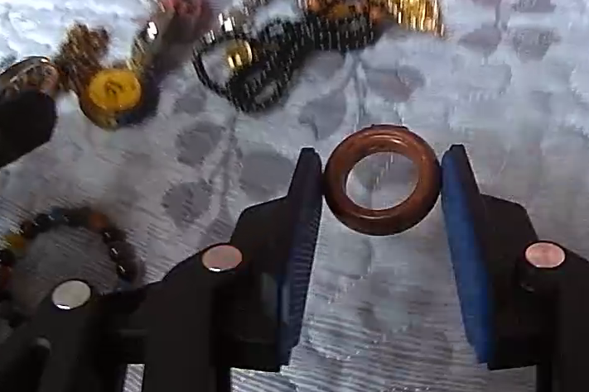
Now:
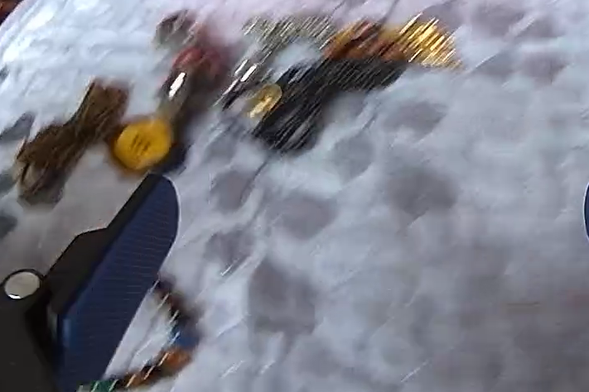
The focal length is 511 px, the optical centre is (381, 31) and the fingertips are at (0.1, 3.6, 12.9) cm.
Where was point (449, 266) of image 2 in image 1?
[408, 243]
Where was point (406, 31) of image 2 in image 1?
out of view
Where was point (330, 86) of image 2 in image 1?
[305, 45]
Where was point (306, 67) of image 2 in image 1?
[283, 24]
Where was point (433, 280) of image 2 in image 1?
[390, 256]
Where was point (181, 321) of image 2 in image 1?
[125, 278]
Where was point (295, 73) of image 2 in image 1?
[272, 29]
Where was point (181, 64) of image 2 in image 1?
[160, 14]
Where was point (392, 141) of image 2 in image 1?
[365, 106]
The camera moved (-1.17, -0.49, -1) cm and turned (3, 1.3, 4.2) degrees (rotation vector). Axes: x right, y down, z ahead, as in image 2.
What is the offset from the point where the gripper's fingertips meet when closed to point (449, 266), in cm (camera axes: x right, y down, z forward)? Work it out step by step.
Same point in image 1: (408, 243)
Lens distortion: too large to triangulate
Depth ≈ 14.8 cm
Right of the camera ≈ 2.1 cm
Down from the camera ≈ 7.4 cm
Offset = (right, down, depth) − fingertips = (2.1, 7.4, 14.8) − (0.1, 3.6, 12.9) = (2.0, 3.8, 1.9) cm
Would the fingertips close on that exact spot? no
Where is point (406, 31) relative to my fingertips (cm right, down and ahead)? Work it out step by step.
Same point in image 1: out of view, so can't triangulate
Depth ≈ 22.1 cm
Right of the camera = (x − centre x) × depth ÷ focal length = (406 − 381) × 22.1 ÷ 511 = 1.1 cm
Down from the camera = (y − centre y) × depth ÷ focal length = (31 − 31) × 22.1 ÷ 511 = 0.0 cm
Offset = (right, down, depth) − fingertips = (1.1, 0.0, 22.1) − (0.1, 3.6, 12.9) = (1.0, -3.6, 9.2) cm
Would the fingertips close on that exact spot? no
